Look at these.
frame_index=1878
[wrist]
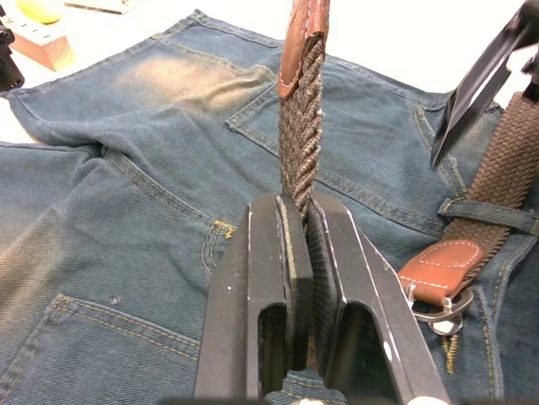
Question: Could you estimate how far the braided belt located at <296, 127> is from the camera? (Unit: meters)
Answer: Roughly 0.087 meters

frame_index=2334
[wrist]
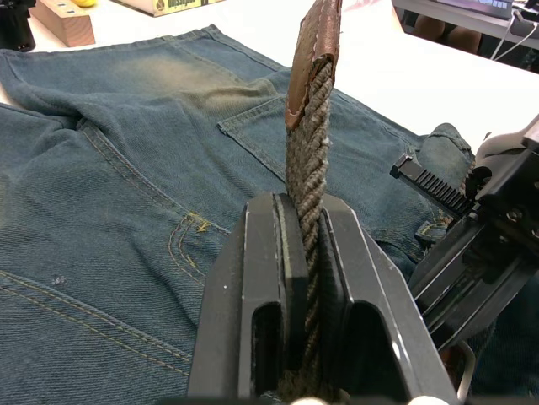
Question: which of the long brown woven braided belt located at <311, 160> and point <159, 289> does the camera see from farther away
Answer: Point <159, 289>

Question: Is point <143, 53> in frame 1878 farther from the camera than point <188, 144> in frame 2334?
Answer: Yes

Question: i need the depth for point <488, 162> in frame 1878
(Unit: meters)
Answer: Roughly 0.230 meters

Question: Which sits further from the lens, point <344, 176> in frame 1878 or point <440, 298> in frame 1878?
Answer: Point <344, 176> in frame 1878

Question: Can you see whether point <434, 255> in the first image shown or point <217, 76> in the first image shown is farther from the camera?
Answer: Point <217, 76> in the first image shown

